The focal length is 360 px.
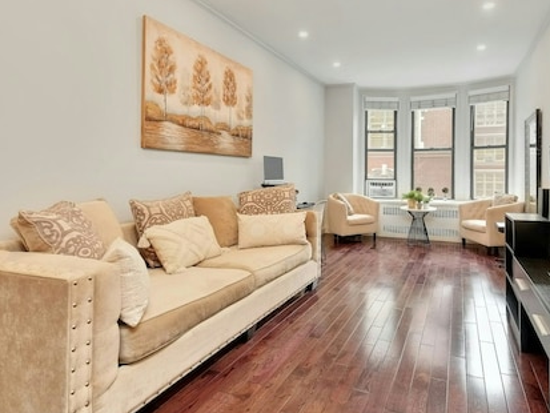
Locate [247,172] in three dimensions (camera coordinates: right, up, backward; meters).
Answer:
(-0.31, 0.42, -4.30)

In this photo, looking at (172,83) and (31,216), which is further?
(172,83)

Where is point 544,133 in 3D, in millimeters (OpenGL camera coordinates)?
(2921, 786, -3517)

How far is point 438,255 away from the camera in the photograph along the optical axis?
5018mm

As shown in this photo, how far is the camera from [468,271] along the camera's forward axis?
4.14 metres

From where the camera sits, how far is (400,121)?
6.59 meters

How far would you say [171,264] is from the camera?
2.51m

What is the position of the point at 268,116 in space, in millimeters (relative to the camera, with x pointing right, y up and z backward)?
(-66, 1209, -4722)

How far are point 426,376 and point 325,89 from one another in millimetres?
5511

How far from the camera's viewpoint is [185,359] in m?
1.99

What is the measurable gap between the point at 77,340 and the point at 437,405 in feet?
5.34

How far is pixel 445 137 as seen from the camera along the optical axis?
247 inches

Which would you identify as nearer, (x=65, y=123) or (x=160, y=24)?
(x=65, y=123)

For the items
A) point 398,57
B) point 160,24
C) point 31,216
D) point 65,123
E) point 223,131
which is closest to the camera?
point 31,216

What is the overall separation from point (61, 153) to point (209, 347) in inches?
60.6

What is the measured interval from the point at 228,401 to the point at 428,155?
5.82 metres

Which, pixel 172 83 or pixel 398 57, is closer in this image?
pixel 172 83

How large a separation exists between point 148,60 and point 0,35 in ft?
3.23

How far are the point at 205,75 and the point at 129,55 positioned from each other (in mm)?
804

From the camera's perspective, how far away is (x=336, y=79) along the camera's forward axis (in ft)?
19.9

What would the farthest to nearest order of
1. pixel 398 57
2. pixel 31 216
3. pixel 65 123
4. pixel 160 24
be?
pixel 398 57
pixel 160 24
pixel 65 123
pixel 31 216

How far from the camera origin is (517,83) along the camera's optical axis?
16.6 feet

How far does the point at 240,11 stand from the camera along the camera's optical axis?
11.8 feet
